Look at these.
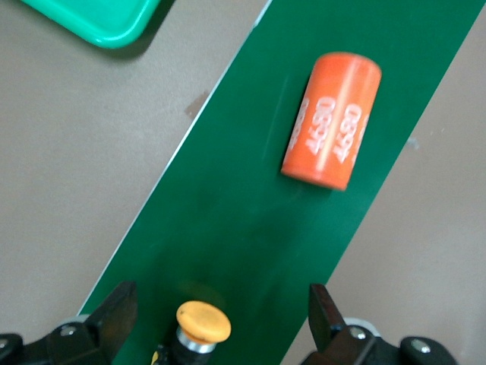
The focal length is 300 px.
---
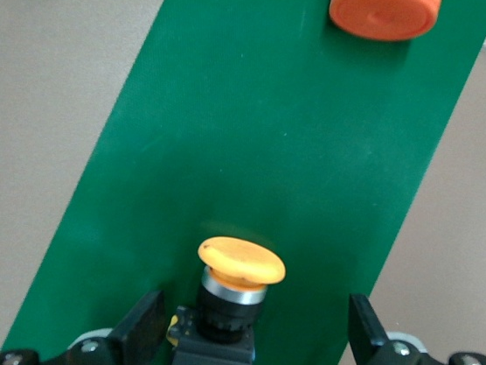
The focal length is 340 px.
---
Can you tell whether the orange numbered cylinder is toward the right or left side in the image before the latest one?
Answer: right
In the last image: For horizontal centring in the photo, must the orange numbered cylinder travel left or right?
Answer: left
